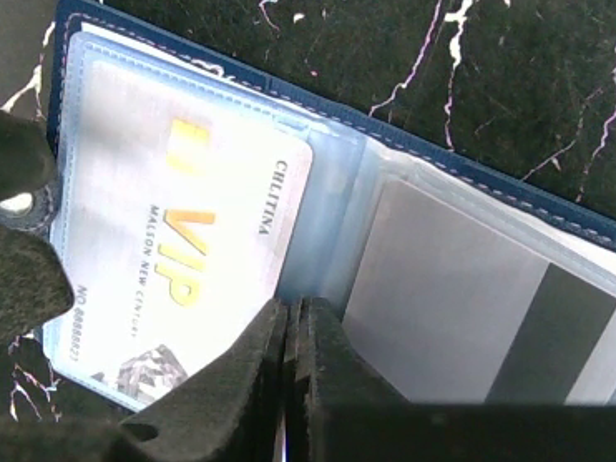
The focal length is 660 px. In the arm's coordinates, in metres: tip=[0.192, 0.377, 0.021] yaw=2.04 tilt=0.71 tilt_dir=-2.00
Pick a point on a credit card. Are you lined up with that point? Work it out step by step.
Credit card: pixel (183, 188)
Going straight down, the gripper lands at: (303, 299)
Offset right in the picture ≈ -0.024 m
Offset up in the picture ≈ 0.027 m
Picture right, in the arm's axes = (cos(yaw), sin(yaw)) = (cos(2.04), sin(2.04)) = (-0.452, 0.892)
Picture up, in the arm's axes = (-sin(yaw), cos(yaw)) = (-0.892, -0.452)
Move = offset right · picture right + offset up · picture up = -0.024 · (-0.452, 0.892) + 0.027 · (-0.892, -0.452) = (-0.013, -0.034) m
New position = tip + move = (0.192, 0.377) + (-0.013, -0.034) = (0.179, 0.343) m
Distance to move = √((-0.013)² + (-0.034)²) = 0.036 m
Lined up (within 0.02 m)? 0.036 ≥ 0.02, so no
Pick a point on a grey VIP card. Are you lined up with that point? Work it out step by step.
Grey VIP card: pixel (460, 313)
Going straight down, the gripper lands at: (303, 299)
Offset right in the picture ≈ 0.039 m
Offset up in the picture ≈ 0.007 m, after correcting for the viewing angle (in raw pixels, the point is below the landing spot)
Picture right, in the arm's axes = (cos(yaw), sin(yaw)) = (cos(2.04), sin(2.04)) = (-0.452, 0.892)
Picture up, in the arm's axes = (-sin(yaw), cos(yaw)) = (-0.892, -0.452)
Move = offset right · picture right + offset up · picture up = 0.039 · (-0.452, 0.892) + 0.007 · (-0.892, -0.452) = (-0.024, 0.032) m
New position = tip + move = (0.192, 0.377) + (-0.024, 0.032) = (0.168, 0.409) m
Distance to move = √((-0.024)² + 0.032²) = 0.040 m
Lined up (within 0.02 m)? 0.040 ≥ 0.02, so no
